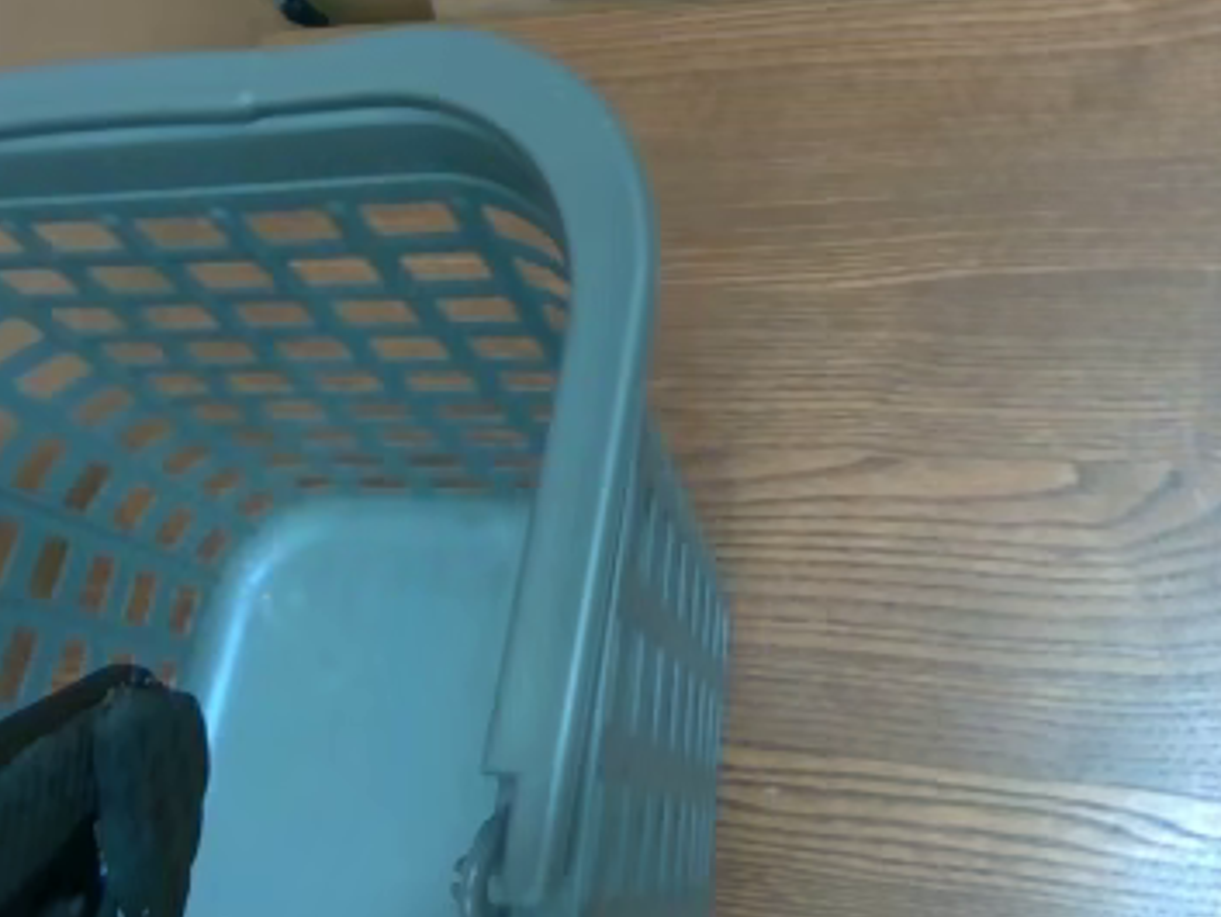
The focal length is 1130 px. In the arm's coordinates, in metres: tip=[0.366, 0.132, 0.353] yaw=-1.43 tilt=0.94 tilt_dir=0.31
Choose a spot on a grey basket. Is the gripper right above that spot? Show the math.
Grey basket: at (112, 385)
Spot straight below the gripper: (934, 868)
Error right in the image ≈ -0.274 m
Error up in the image ≈ 0.151 m
Image right, in the arm's axes = (cos(yaw), sin(yaw)) = (cos(-1.43), sin(-1.43)) = (0.140, -0.990)
Image up, in the arm's axes = (-sin(yaw), cos(yaw)) = (0.990, 0.140)
Move = error right * image right + error up * image up = -0.274 * (0.140, -0.990) + 0.151 * (0.990, 0.140) = (0.111, 0.292) m
Goal = tip + move = (0.366, 0.132) + (0.111, 0.292) = (0.477, 0.424) m
Distance to move = sqrt(0.111^2 + 0.292^2) = 0.312 m
Lined up (within 0.02 m)? 0.312 >= 0.02, so no
